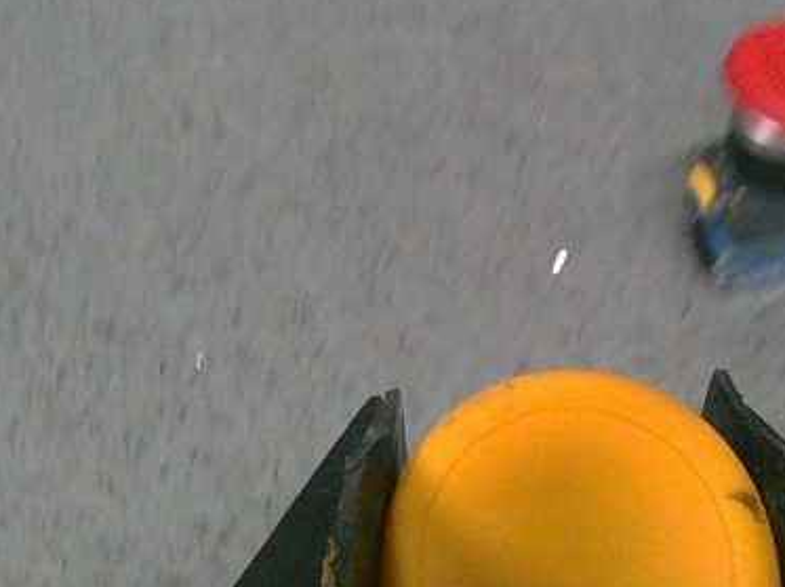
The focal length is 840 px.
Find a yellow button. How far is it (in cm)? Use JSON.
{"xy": [581, 579], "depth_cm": 7.4}
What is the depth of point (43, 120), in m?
0.322
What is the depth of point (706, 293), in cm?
25.1
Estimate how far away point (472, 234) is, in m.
0.272
